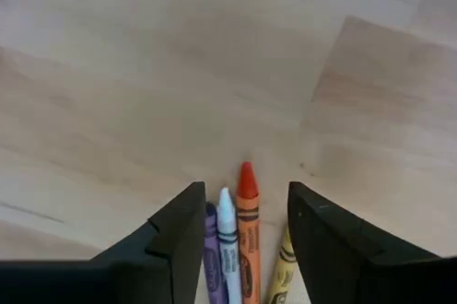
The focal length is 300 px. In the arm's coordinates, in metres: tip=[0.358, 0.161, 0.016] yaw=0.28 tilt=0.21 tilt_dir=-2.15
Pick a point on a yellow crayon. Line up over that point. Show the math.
Yellow crayon: pixel (282, 278)
Where the gripper would land: (255, 179)
Error right in the picture ~ 0.016 m
Error up in the picture ~ -0.054 m
Picture right, in the arm's axes = (cos(yaw), sin(yaw)) = (cos(0.28), sin(0.28)) = (0.961, 0.276)
Picture up, in the arm's axes = (-sin(yaw), cos(yaw)) = (-0.276, 0.961)
Move = error right * picture right + error up * picture up = 0.016 * (0.961, 0.276) + (-0.054) * (-0.276, 0.961) = (0.030, -0.047) m
Goal = tip + move = (0.358, 0.161) + (0.030, -0.047) = (0.388, 0.114) m
Length of the move = sqrt(0.030**2 + (-0.047)**2) = 0.056 m
Lined up already (within 0.02 m)? 0.056 >= 0.02, so no
